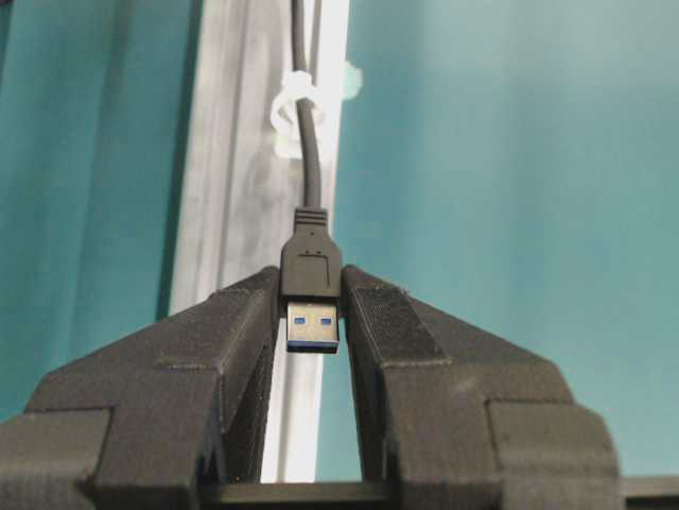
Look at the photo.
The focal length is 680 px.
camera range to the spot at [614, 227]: 11.9 in.
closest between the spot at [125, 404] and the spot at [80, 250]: The spot at [125, 404].
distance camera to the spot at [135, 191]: 11.4 in.
